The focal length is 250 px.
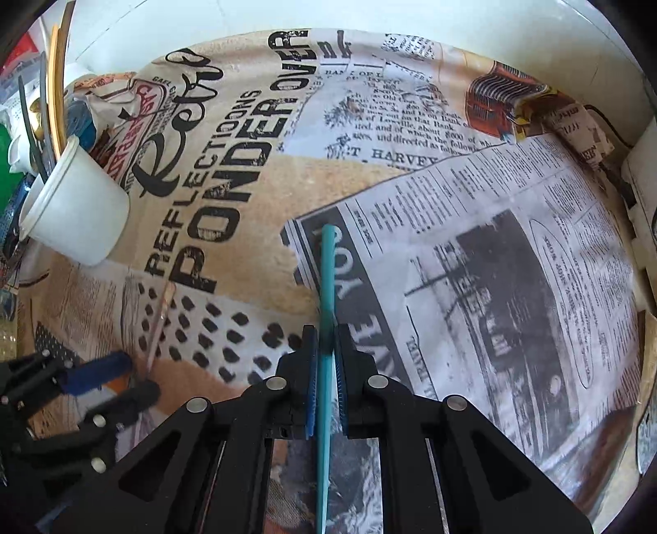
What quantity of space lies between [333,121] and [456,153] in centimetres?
10.0

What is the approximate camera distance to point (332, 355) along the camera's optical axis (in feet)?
0.396

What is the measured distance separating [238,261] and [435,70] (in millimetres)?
262

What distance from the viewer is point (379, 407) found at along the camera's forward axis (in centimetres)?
7.0

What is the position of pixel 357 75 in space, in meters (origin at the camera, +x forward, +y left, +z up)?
(0.203, -0.038, 0.203)

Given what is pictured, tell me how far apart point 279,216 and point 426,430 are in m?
0.136

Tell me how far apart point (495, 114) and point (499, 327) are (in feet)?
0.682

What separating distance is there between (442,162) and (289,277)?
13.2 cm

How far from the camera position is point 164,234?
16.1cm

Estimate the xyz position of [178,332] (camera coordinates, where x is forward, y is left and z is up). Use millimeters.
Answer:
(136, 88, -38)

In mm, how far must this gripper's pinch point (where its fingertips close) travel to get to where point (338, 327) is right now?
21

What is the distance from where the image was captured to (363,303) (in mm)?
130

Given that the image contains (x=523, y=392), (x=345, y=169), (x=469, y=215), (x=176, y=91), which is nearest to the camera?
(x=523, y=392)

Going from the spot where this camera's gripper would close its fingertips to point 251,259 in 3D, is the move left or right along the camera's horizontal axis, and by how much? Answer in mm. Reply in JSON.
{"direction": "left", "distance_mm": 42}

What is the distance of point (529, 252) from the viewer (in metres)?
0.123

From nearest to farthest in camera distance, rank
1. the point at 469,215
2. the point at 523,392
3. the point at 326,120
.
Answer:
the point at 523,392
the point at 469,215
the point at 326,120

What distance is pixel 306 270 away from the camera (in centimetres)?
14.0

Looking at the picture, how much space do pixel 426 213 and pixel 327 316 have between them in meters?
0.085

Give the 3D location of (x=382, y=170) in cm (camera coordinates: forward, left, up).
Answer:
(15.6, -4.1, 6.7)

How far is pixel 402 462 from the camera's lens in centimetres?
4.6

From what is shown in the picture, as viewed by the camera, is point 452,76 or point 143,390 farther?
point 452,76

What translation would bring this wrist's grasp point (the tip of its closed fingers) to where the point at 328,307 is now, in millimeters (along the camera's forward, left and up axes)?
(-3, -2, 19)

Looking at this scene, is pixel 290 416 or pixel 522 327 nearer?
pixel 290 416

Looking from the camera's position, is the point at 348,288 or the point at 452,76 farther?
the point at 452,76

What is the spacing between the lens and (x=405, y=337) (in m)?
0.121

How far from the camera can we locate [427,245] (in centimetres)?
13.5

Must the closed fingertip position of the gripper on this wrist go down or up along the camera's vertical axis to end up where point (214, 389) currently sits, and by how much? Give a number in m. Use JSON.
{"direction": "down", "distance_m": 0.030}
